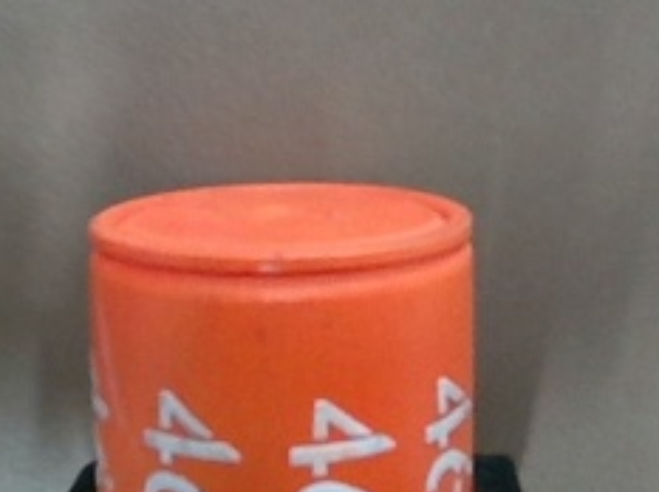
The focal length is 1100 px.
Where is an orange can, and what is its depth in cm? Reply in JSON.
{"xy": [281, 329], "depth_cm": 11.6}
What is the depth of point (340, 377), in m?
0.118
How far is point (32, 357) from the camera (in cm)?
15.6
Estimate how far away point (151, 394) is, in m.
0.120
